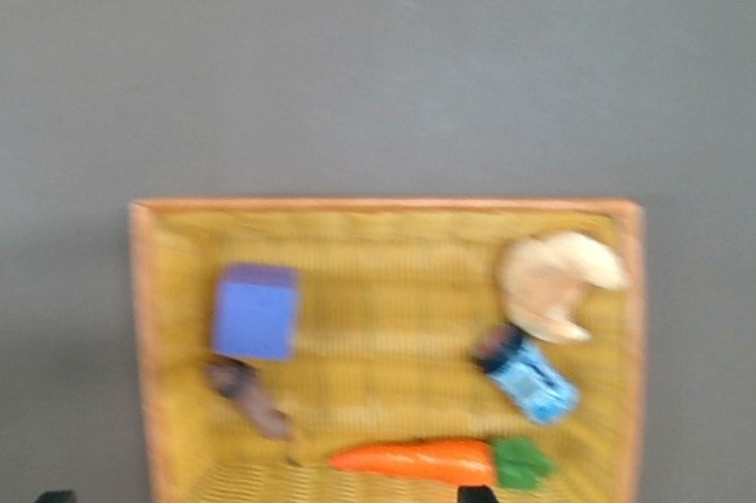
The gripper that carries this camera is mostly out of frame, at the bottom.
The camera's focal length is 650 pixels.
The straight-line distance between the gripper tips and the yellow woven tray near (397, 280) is 41.4 cm.
